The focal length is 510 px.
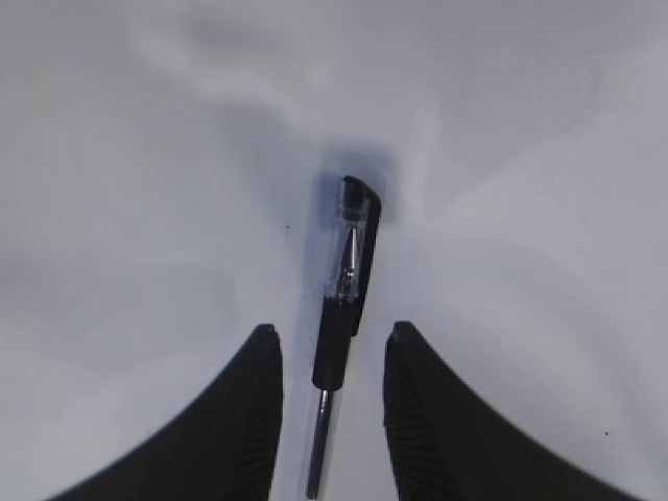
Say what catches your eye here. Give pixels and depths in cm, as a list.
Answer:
- pen (344, 282): 15.2 cm

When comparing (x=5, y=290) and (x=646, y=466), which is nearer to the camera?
(x=5, y=290)

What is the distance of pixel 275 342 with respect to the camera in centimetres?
10.5

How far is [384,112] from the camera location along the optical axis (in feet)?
0.48

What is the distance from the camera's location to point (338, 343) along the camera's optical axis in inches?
6.18

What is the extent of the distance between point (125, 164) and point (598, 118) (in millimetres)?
137

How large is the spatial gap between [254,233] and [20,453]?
0.11m

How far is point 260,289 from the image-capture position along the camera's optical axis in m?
0.16

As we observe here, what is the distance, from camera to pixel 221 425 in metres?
0.08

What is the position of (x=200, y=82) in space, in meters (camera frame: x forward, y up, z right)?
(0.139, 0.040, -0.036)

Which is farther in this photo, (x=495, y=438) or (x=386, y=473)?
(x=386, y=473)

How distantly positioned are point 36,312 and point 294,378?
3.19 inches

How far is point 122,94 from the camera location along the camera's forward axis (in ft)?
0.45

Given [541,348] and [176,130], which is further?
[541,348]

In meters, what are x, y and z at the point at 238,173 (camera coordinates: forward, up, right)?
(0.147, 0.016, -0.028)

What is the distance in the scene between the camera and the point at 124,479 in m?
0.06

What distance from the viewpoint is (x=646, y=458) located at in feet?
0.65

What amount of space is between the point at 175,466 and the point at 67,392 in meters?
0.12
